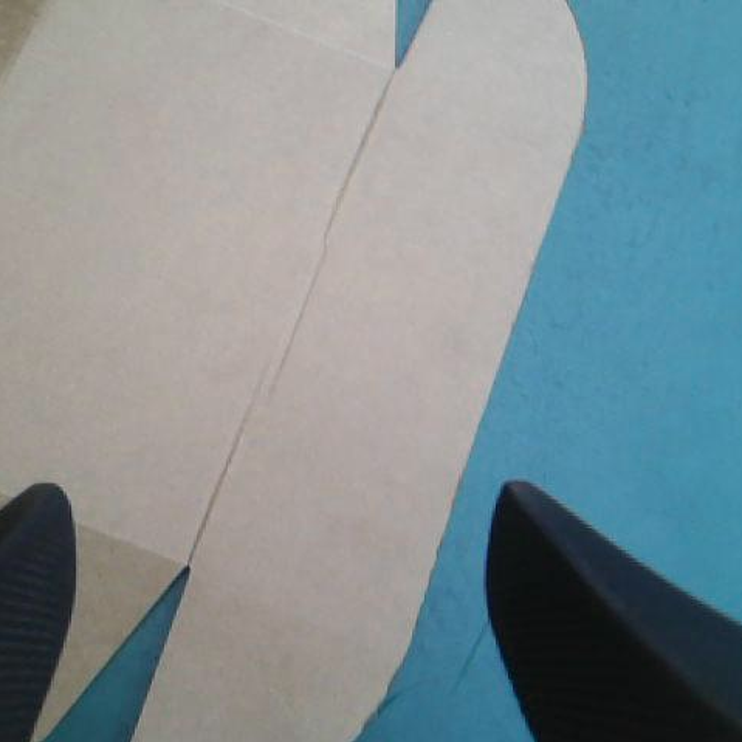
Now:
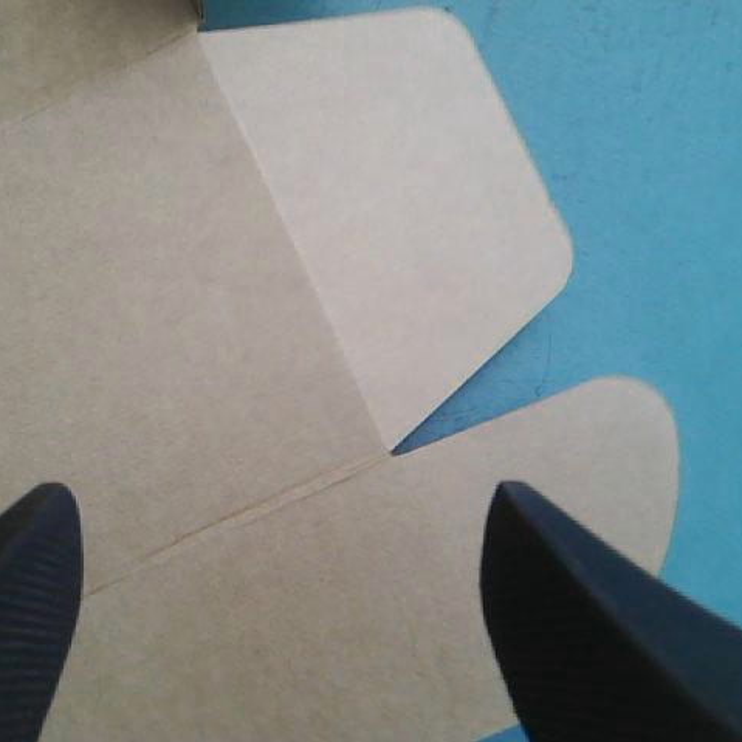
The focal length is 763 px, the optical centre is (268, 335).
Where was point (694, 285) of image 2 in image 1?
[675, 433]
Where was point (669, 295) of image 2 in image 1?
[652, 441]
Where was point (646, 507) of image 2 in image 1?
hidden
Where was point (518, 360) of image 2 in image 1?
hidden
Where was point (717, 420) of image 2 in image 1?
[689, 560]
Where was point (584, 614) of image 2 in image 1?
on the gripper
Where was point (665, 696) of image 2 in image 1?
on the gripper
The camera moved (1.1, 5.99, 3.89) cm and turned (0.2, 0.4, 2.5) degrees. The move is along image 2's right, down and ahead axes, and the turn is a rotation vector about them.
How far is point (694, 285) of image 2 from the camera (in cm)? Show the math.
Same point in image 1: (675, 433)
Lens distortion: small
Corrected for the turn = (675, 433) rotated by (-0.2, -0.4, -2.5) degrees = (672, 418)
Shift in y = 418 − 285 = 133 px
Pixels from centre = 418 − 335 = 83 px
Depth = (focal length × move down − pixels from centre × move ahead) ÷ shift = (763 × 5.99 − 83 × 3.89) ÷ 133 = (4570.37 − 322.87) ÷ 133 = 4247.5 ÷ 133 = 31.9 cm
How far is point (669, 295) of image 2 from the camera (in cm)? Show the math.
Same point in image 1: (652, 441)
Lens distortion: small
Corrected for the turn = (652, 441) rotated by (-0.2, -0.4, -2.5) degrees = (650, 427)
Shift in y = 427 − 295 = 132 px
Pixels from centre = 427 − 335 = 92 px
Depth = (focal length × move down − pixels from centre × move ahead) ÷ shift = (763 × 5.99 − 92 × 3.89) ÷ 132 = (4570.37 − 357.88) ÷ 132 = 4212.49 ÷ 132 = 31.9 cm
